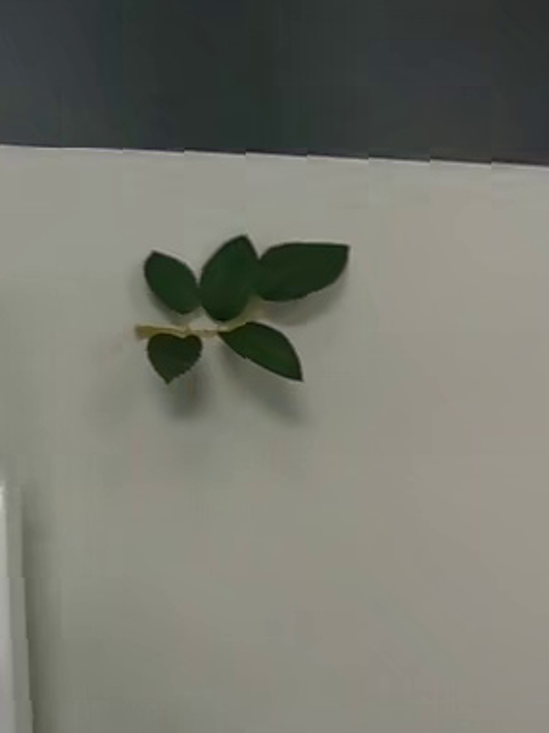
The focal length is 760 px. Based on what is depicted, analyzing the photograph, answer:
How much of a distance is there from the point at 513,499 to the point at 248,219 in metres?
0.229

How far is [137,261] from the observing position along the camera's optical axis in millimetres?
443

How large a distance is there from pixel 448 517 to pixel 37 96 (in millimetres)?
1222

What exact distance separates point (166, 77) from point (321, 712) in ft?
4.318

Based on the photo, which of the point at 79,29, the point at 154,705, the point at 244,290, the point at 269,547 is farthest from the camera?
the point at 79,29

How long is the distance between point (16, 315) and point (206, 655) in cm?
20.4

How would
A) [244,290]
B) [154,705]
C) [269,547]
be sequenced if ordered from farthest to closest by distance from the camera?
[244,290] → [269,547] → [154,705]

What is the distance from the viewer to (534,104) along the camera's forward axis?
1617mm

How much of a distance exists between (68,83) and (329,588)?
125.4 centimetres

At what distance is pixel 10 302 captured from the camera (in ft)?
1.369

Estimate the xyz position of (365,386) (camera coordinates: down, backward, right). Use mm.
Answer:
(12, -433, 53)

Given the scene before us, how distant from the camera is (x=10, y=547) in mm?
328

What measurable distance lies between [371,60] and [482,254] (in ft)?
3.956

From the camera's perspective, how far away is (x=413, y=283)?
0.472 meters

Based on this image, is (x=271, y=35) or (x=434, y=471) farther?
(x=271, y=35)

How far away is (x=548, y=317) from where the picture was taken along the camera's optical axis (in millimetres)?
480

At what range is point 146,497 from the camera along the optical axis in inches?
15.06

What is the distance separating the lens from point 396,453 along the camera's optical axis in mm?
418

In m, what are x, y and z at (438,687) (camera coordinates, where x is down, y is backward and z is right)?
(0.164, -0.364, 0.084)

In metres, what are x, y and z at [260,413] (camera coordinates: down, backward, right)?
(0.026, -0.414, -0.007)

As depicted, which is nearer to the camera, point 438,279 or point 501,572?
point 501,572

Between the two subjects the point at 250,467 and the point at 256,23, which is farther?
the point at 256,23

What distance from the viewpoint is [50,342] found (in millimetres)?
411
